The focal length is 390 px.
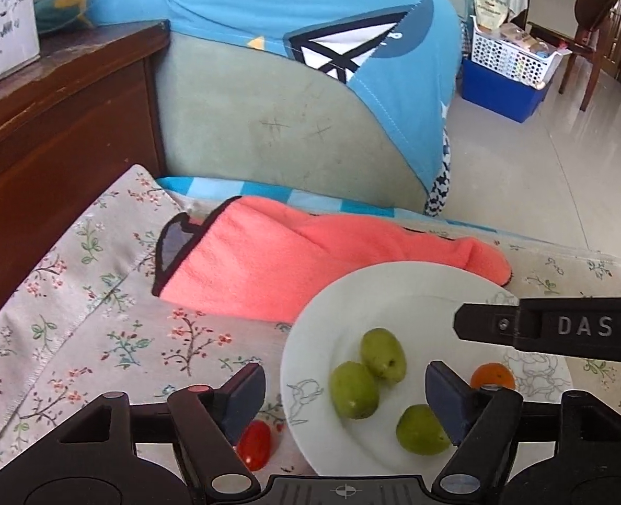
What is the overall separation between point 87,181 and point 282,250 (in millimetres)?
201

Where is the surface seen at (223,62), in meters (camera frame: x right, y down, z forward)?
(-0.091, -0.191, 0.355)

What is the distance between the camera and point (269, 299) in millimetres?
277

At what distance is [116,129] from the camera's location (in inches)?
13.50

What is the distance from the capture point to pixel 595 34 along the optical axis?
150.5 centimetres

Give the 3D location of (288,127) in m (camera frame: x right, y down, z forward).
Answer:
(-0.023, -0.127, 0.383)

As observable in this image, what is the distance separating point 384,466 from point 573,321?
0.473 feet

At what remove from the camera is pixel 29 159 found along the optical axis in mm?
244

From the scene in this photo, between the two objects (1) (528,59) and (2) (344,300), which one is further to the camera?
(1) (528,59)

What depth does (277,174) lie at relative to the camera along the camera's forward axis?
425 mm

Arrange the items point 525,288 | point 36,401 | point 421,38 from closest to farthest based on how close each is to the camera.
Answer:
point 36,401, point 421,38, point 525,288

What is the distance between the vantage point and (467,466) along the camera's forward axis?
5.9cm

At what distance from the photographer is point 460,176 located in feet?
3.594

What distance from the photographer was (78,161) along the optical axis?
301 millimetres

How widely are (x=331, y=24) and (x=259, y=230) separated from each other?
0.625ft

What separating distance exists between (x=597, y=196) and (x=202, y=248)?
135.8 cm

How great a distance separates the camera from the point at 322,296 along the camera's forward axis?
275mm

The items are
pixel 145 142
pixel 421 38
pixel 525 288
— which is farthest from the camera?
pixel 145 142

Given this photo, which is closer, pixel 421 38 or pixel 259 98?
pixel 421 38

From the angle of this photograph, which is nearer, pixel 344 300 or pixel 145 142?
pixel 344 300

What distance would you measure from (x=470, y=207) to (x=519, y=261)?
688 mm

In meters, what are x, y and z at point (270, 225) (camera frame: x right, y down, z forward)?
(-0.032, -0.022, 0.312)

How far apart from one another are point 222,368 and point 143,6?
37.6cm
